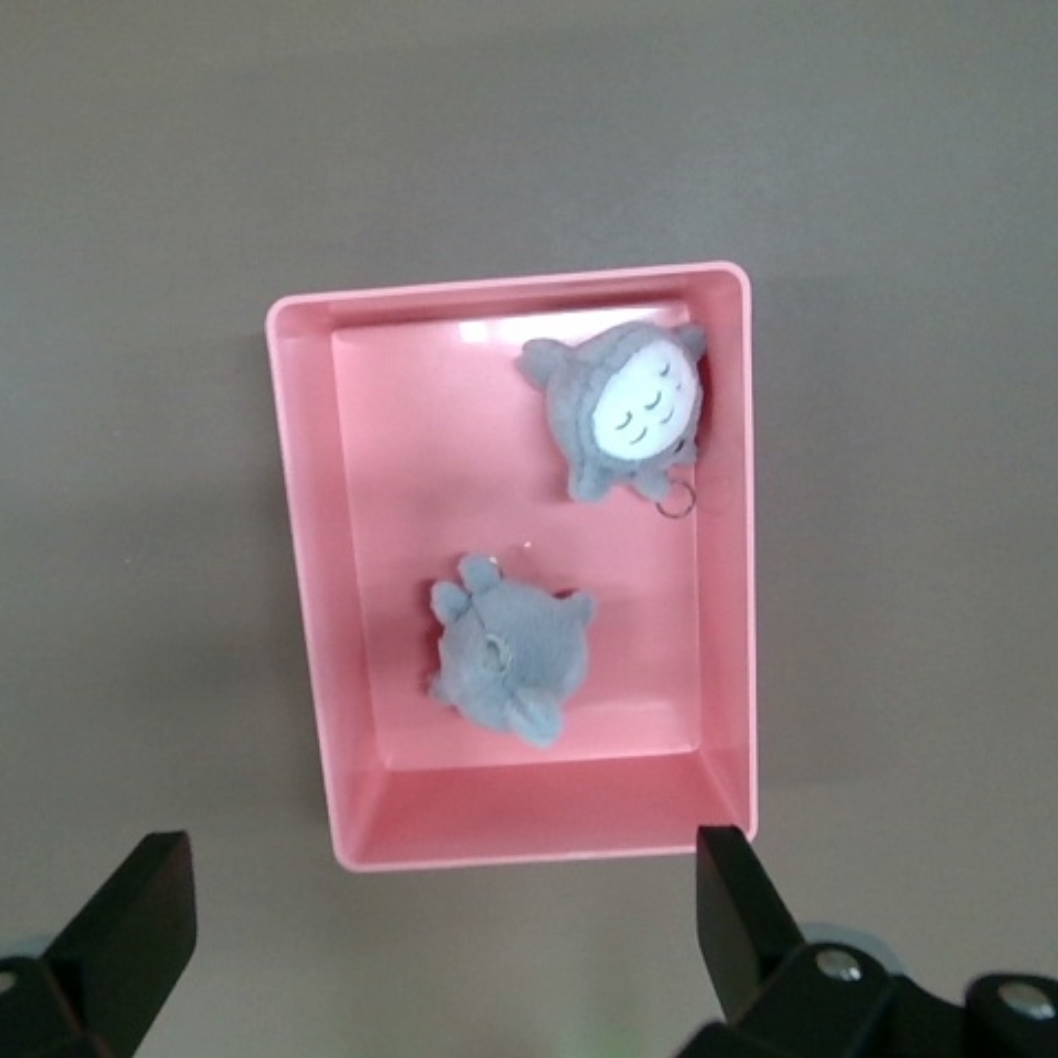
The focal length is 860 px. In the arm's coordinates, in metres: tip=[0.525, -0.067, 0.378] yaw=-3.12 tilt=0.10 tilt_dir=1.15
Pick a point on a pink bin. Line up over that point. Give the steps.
Pink bin: pixel (523, 571)
Spot straight below the gripper: (503, 503)
Gap right in the picture ≈ 0.012 m
Gap up in the picture ≈ -0.044 m
Picture right, in the arm's axes = (cos(yaw), sin(yaw)) = (cos(-3.12), sin(-3.12)) = (-1.000, -0.022)
Picture up, in the arm's axes = (-sin(yaw), cos(yaw)) = (0.022, -1.000)
Move = gap right × picture right + gap up × picture up = 0.012 × (-1.000, -0.022) + (-0.044) × (0.022, -1.000) = (-0.013, 0.044) m
New position = tip + move = (0.525, -0.067) + (-0.013, 0.044) = (0.512, -0.023) m
Distance to move = √((-0.013)² + 0.044²) = 0.046 m
Already lined up (within 0.02 m)? 0.046 ≥ 0.02, so no
